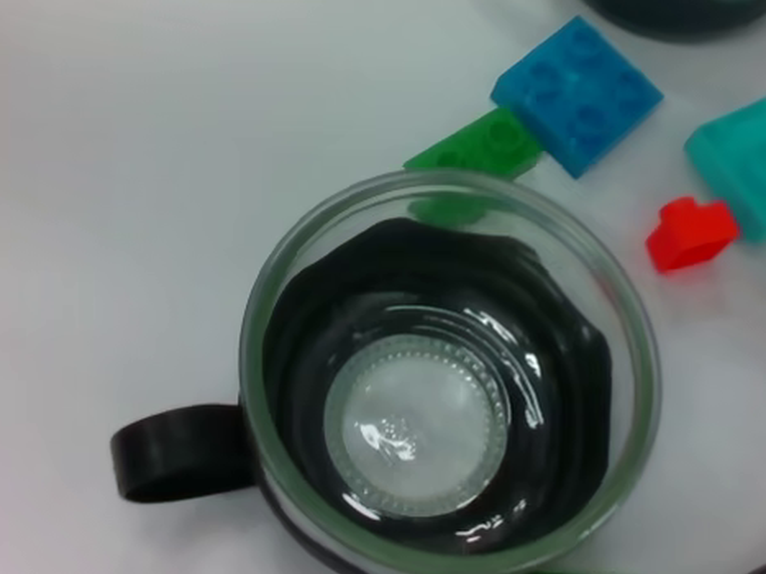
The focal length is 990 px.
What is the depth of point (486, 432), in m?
0.219
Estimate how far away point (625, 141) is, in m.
0.258
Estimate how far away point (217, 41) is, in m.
0.249
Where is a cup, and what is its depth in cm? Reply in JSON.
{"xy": [445, 417], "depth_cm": 21.9}
